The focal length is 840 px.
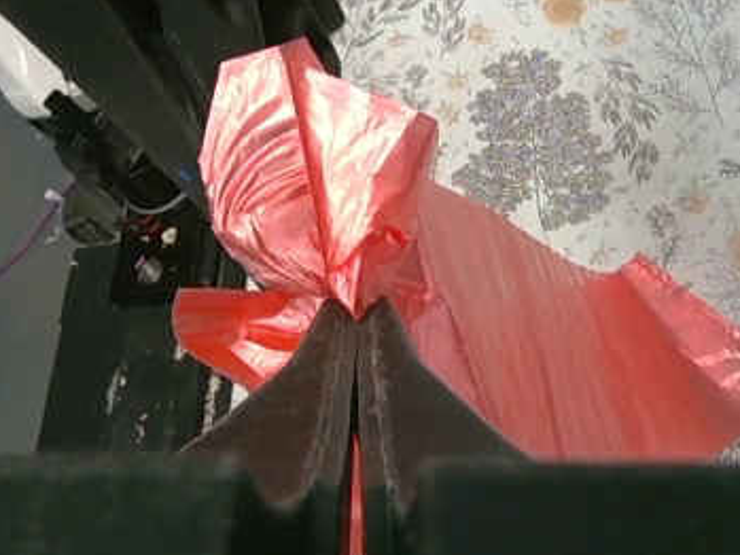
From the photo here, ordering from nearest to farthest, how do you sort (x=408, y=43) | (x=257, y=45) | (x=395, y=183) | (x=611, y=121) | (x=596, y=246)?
(x=395, y=183) → (x=257, y=45) → (x=596, y=246) → (x=611, y=121) → (x=408, y=43)

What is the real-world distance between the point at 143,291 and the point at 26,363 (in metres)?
0.103

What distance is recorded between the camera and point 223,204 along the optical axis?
0.495 feet

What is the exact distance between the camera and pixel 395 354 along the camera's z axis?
0.112m

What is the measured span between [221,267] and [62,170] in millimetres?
198

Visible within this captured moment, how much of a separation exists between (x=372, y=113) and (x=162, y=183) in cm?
48.7

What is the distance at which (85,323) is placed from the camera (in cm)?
62.0

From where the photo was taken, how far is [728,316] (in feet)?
1.557

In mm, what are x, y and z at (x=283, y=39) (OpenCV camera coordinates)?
(-21, -58, 198)

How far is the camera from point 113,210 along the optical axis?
25.93 inches

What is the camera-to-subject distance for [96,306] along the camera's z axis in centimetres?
62.3

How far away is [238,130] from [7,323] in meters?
0.559

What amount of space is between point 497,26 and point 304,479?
59.5cm

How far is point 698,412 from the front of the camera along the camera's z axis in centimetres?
43.1

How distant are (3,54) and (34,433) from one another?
0.264 metres

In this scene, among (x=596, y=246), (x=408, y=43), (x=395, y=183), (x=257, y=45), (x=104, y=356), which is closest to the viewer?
(x=395, y=183)

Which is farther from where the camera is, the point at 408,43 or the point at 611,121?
the point at 408,43

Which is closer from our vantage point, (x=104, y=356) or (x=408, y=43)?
(x=104, y=356)

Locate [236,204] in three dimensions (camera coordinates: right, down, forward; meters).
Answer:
(-0.024, -0.013, 0.150)

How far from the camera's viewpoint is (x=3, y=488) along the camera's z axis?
34 millimetres

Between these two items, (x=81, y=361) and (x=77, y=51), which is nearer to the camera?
(x=77, y=51)

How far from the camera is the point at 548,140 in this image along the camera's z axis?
1.842 ft

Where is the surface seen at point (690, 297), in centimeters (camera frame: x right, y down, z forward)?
(18.3, 1.1, 47.8)
